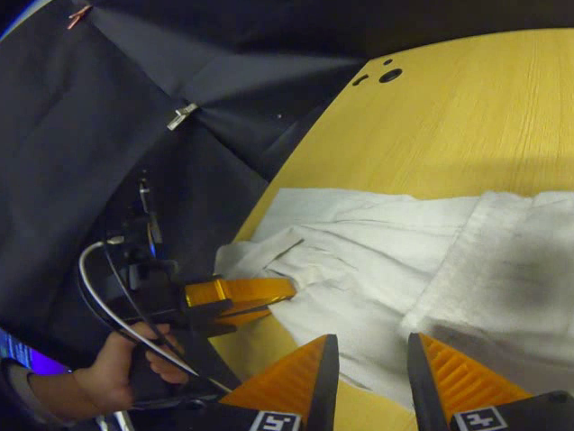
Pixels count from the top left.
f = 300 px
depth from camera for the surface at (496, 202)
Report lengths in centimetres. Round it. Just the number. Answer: 19
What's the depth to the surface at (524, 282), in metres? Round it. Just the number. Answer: 0.14
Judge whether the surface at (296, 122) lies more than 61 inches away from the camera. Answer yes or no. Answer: no
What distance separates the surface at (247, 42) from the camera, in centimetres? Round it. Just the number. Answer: 60
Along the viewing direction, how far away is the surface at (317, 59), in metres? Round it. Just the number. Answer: 0.63
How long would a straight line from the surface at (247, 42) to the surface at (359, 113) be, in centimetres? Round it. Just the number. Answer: 38
